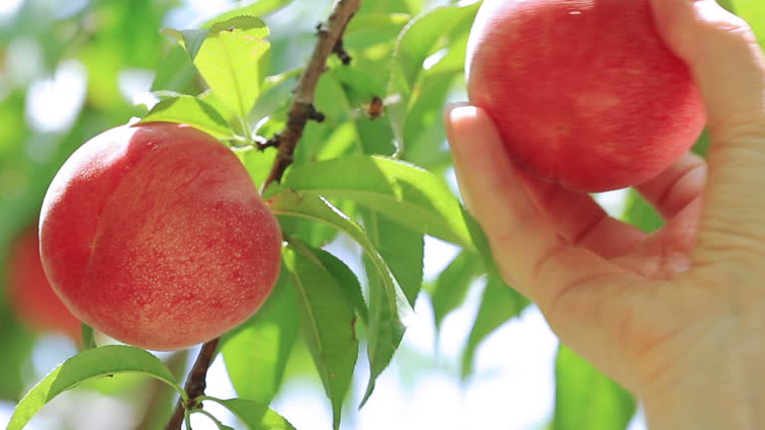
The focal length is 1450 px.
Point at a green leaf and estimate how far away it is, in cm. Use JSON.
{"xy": [377, 275], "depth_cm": 48.6}
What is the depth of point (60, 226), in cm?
46.8
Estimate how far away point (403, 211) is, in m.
0.486
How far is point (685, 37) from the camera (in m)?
0.453
